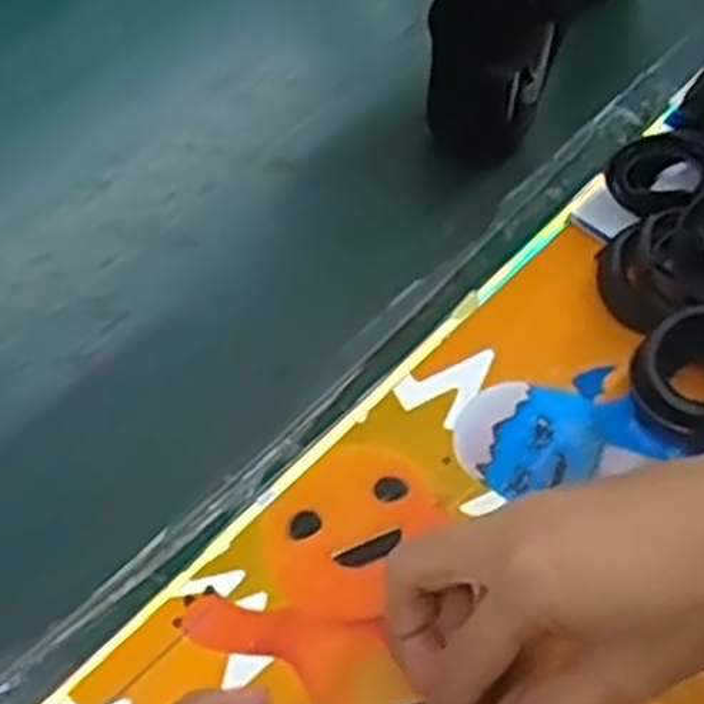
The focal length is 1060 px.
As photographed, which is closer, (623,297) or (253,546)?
(253,546)

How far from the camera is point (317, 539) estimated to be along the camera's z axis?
1.616 ft

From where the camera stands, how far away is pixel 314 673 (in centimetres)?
45.3

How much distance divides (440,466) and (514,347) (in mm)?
82

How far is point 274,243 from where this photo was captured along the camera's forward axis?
2.046 feet

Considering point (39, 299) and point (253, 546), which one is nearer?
point (253, 546)

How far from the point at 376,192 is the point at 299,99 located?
10.4 centimetres

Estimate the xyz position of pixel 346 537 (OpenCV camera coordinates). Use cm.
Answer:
(-0.3, 8.7, 49.3)

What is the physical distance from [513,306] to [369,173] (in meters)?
0.143

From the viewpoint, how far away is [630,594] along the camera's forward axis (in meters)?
0.361

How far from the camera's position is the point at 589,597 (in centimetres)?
36.5

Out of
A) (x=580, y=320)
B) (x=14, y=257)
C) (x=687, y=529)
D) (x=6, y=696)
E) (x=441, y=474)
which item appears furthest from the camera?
(x=14, y=257)

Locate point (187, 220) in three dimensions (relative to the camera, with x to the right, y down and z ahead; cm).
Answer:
(-9.6, -7.7, 62.9)

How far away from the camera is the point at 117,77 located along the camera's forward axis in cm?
80.8

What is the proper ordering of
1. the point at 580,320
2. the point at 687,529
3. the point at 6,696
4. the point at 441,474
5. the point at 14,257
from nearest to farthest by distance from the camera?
1. the point at 687,529
2. the point at 6,696
3. the point at 441,474
4. the point at 580,320
5. the point at 14,257

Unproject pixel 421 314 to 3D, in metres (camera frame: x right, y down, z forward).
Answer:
(0.038, -0.020, 0.576)

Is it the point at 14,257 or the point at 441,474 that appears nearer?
the point at 441,474

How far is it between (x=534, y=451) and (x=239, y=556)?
0.151m

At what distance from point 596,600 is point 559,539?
0.080 ft

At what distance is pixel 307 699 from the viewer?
0.446 metres

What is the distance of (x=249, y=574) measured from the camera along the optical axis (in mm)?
483

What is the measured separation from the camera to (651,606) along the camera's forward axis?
360 millimetres

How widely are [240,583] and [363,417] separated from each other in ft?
0.352
